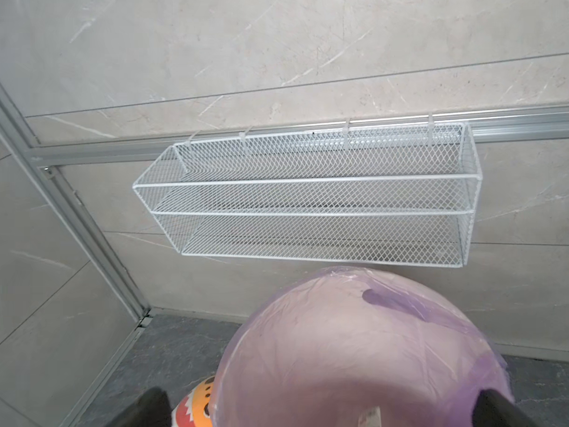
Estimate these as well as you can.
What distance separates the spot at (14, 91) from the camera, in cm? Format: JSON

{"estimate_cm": 60.9}

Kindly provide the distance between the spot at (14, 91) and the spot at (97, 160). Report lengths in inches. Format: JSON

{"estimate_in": 6.5}

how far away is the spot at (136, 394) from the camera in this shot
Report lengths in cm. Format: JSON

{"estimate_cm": 67.8}

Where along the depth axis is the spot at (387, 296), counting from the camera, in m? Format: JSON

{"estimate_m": 0.372}

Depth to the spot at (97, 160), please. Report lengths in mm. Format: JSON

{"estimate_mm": 618}

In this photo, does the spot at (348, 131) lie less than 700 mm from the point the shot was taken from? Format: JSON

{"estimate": true}

